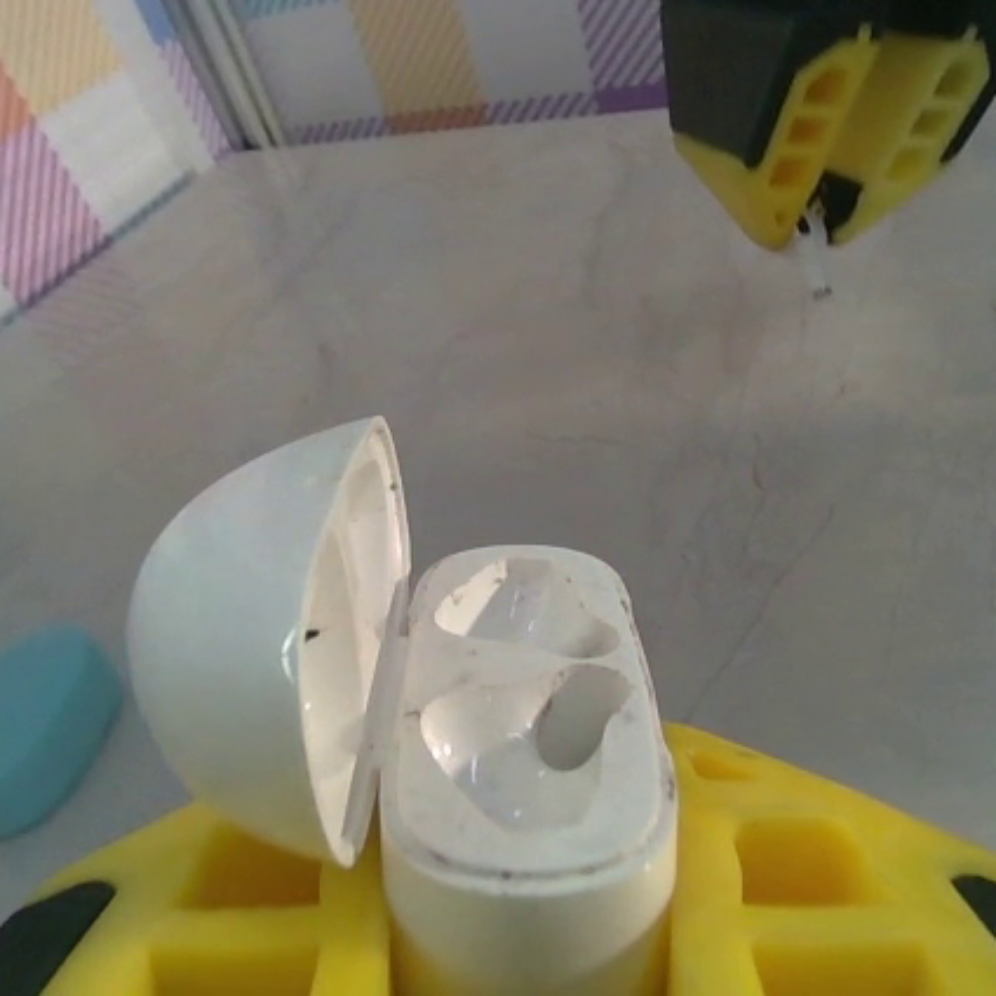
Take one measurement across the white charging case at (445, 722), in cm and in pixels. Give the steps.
Physical span ≈ 4.4 cm
Opposite edges: (198, 496), (663, 920)
Span in the image = sqrt((663 - 198)^2 + (920 - 496)^2) = 629 px
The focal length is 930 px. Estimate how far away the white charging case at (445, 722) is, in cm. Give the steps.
Distance from the camera = focal length * physical span / span in the image = 930 * 4.4 / 629 = 6.5 cm
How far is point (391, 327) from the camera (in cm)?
42.2
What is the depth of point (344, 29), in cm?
68.3
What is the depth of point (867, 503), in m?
0.27
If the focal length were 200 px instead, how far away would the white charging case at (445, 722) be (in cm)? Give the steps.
Distance from the camera = focal length * physical span / span in the image = 200 * 4.4 / 629 = 1.4 cm
